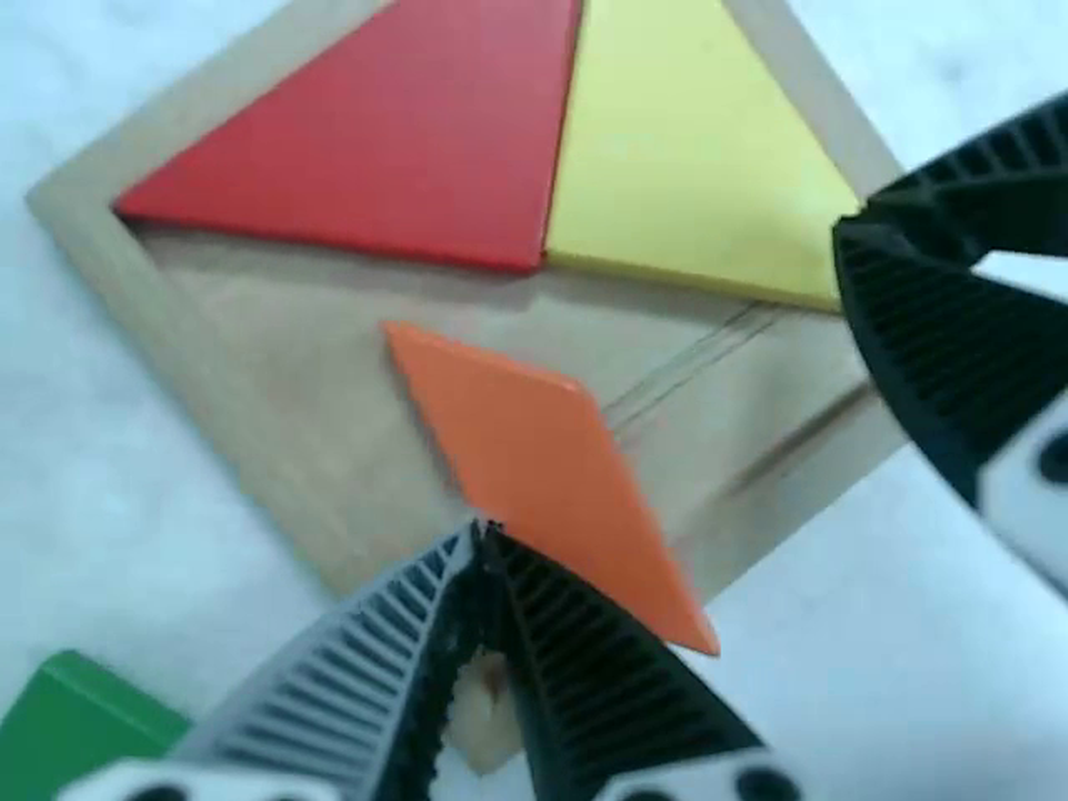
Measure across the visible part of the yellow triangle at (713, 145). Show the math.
Real size ≈ 4.7 cm
Endpoints: (564, 120), (835, 166)
Size in pixels = √((835 − 564)² + (166 − 120)²) = 275 px
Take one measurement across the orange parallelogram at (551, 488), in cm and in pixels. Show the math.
Real size ≈ 2.6 cm
Endpoints: (492, 520), (620, 452)
Size in pixels = √((620 − 492)² + (520 − 452)²) = 145 px
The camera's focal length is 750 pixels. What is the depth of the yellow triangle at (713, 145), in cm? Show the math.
Distance = focal length × real size ÷ size in pixels = 750 × 4.7 ÷ 275 = 12.8 cm
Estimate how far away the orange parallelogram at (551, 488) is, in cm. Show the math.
Distance = focal length × real size ÷ size in pixels = 750 × 2.6 ÷ 145 = 13.4 cm
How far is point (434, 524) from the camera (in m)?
0.133
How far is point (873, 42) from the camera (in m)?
0.135
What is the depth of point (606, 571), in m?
0.132
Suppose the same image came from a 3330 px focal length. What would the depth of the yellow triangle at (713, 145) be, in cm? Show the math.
Distance = focal length × real size ÷ size in pixels = 3330 × 4.7 ÷ 275 = 56.9 cm
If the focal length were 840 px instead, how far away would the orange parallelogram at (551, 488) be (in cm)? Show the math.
Distance = focal length × real size ÷ size in pixels = 840 × 2.6 ÷ 145 = 15.1 cm
